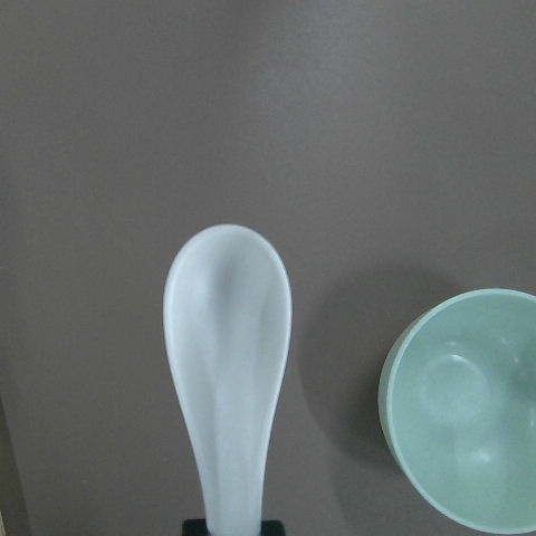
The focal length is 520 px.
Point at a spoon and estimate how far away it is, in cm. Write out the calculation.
Pixel: (227, 290)
Endpoints: (173, 380), (280, 380)
Apparent size = 280 − 173 = 107 px
Physical size ≈ 4.3 cm
Depth = focal length × physical size / apparent size = 520 × 4.3 / 107 = 20.9 cm
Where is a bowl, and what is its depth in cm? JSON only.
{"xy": [466, 395], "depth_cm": 33.7}
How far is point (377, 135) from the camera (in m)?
0.36
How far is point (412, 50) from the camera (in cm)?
37.3
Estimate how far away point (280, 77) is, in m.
0.36
